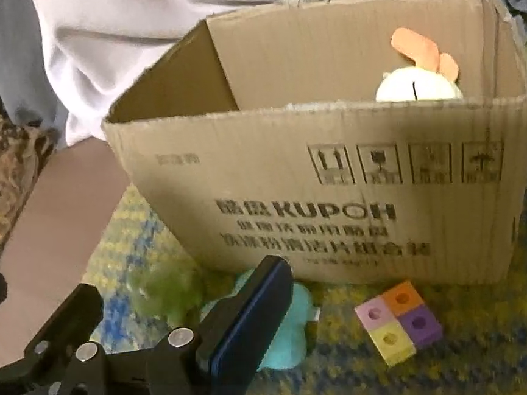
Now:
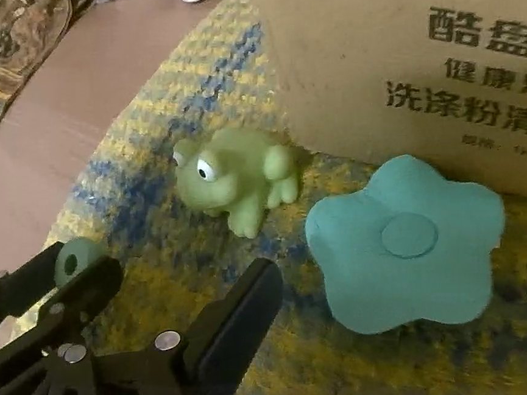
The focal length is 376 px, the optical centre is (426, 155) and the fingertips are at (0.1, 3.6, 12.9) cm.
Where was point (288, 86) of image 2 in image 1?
[180, 237]
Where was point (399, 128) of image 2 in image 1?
[241, 255]
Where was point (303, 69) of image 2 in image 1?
[181, 229]
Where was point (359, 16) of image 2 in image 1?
[189, 206]
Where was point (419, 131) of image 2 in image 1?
[250, 255]
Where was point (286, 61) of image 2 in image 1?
[172, 225]
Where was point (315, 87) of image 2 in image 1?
[192, 238]
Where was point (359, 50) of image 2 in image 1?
[199, 220]
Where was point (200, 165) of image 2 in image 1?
[140, 291]
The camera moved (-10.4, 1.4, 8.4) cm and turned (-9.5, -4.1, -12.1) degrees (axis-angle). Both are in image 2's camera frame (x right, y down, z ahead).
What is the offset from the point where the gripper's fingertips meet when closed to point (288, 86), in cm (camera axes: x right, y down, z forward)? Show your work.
Same point in image 1: (180, 237)
Lens distortion: too large to triangulate
Estimated depth ~ 15.0 cm
Right of the camera ~ -5.8 cm
Down from the camera ~ -2.9 cm
Offset = (right, down, depth) - fingertips = (-5.8, -2.9, 15.0) - (0.1, 3.6, 12.9) = (-5.9, -6.5, 2.1) cm
Is that point where the fingertips would close? no
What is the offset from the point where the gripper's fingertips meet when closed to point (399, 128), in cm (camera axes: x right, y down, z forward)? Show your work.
Same point in image 1: (241, 255)
Lens distortion: too large to triangulate
Estimated depth ~ 15.4 cm
Right of the camera = (x - centre x) * depth / focal length = (399 - 426) * 15.4 / 376 = -1.1 cm
Down from the camera = (y - centre y) * depth / focal length = (128 - 155) * 15.4 / 376 = -1.1 cm
Offset = (right, down, depth) - fingertips = (-1.1, -1.1, 15.4) - (0.1, 3.6, 12.9) = (-1.2, -4.7, 2.5) cm
Is that point where the fingertips would close? no
